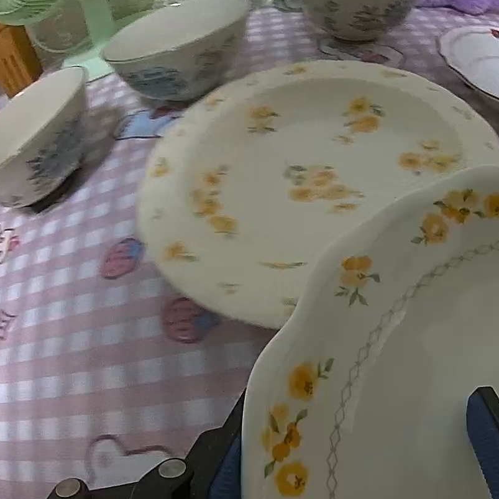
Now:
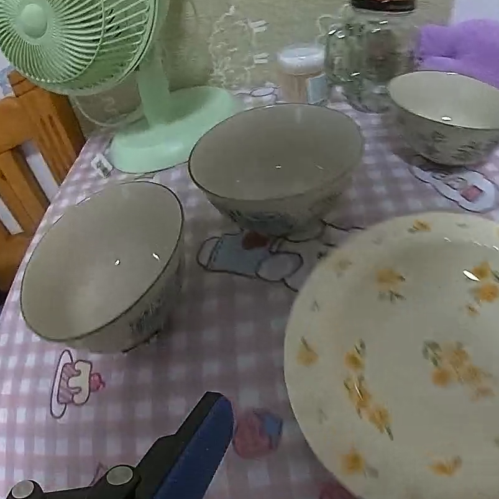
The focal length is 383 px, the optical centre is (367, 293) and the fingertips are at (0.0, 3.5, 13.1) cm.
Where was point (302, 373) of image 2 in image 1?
[151, 184]
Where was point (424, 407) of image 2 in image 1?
[278, 218]
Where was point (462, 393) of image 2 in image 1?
[322, 207]
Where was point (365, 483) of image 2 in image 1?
[181, 270]
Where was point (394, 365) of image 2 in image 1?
[254, 185]
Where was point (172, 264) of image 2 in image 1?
[66, 113]
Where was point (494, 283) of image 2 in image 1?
[372, 115]
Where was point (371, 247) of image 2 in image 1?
[245, 87]
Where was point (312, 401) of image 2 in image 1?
[152, 203]
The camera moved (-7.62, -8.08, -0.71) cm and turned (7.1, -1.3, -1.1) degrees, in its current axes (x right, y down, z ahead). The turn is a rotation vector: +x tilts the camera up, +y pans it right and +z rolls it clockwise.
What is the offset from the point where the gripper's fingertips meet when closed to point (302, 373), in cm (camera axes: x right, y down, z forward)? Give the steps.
In image 1: (151, 184)
Lens distortion: too large to triangulate
Depth ≈ 19.4 cm
Right of the camera ≈ -3.4 cm
Down from the camera ≈ 4.2 cm
Offset = (right, down, depth) − fingertips = (-3.4, 4.2, 19.4) − (0.0, 3.5, 13.1) = (-3.4, 0.7, 6.3) cm
Between the fingers? no
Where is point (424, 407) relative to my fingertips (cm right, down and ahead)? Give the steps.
In image 1: (278, 218)
Lens distortion: small
With the camera's turn undone = (278, 218) rotated by (-7.1, 1.3, 1.1) degrees = (289, 265)
Disparity in y = 265 − 407 = -142 px
Pixels from centre = 265 − 293 = -28 px
Depth = (focal length × move down − pixels from centre × move ahead) / disparity = (383 × (-8.08) − (-28) × (-0.71)) / (-142) = (-3094.64 − 19.88) / (-142) = -3114.52 / (-142) = 21.9 cm
Right of the camera ≈ 3.4 cm
Down from the camera ≈ 6.8 cm
Offset = (right, down, depth) − fingertips = (3.4, 6.8, 21.9) − (0.0, 3.5, 13.1) = (3.4, 3.3, 8.8) cm
Between the fingers? no
